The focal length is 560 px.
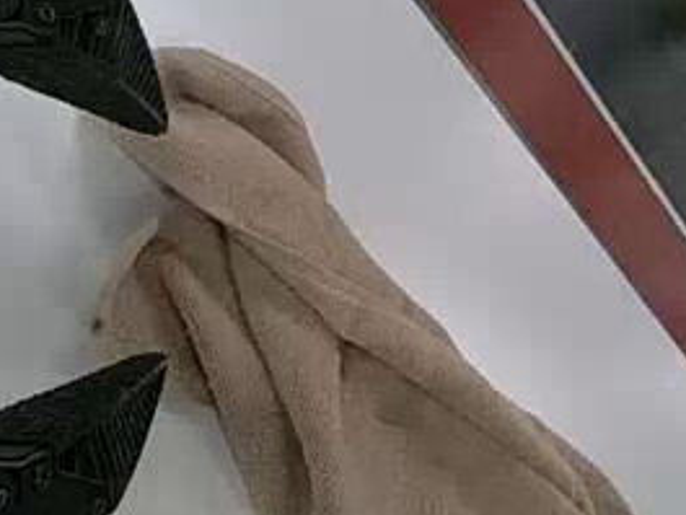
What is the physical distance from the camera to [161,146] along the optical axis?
0.261 metres

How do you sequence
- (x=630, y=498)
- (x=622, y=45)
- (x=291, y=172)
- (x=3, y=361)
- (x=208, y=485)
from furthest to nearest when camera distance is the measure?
(x=622, y=45) > (x=630, y=498) > (x=291, y=172) > (x=208, y=485) > (x=3, y=361)

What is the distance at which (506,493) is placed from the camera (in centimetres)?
33.1

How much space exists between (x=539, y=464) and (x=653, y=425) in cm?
24.4

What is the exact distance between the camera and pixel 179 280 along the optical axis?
26.3 cm

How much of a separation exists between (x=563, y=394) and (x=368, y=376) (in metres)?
0.209

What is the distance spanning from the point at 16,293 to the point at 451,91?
14.40 inches

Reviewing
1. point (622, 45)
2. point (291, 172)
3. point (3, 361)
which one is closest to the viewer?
point (3, 361)

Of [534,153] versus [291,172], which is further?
[534,153]

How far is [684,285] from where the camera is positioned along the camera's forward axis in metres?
2.823

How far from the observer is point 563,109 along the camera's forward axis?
2582 mm

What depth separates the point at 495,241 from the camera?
444mm

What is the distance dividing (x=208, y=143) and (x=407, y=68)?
231mm

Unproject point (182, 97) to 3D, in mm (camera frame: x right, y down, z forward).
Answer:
(-80, -80, 283)

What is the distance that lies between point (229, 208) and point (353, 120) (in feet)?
0.493

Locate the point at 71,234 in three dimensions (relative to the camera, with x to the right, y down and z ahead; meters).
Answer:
(-0.117, -0.010, 0.249)

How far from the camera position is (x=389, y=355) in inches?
11.78

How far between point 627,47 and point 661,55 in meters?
0.641

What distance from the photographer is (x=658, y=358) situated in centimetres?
56.0

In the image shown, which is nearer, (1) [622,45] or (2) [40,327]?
(2) [40,327]

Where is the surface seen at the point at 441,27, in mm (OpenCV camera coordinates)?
(383, -894, 2128)

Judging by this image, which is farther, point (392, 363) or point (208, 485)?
point (392, 363)

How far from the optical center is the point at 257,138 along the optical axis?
29.3 centimetres
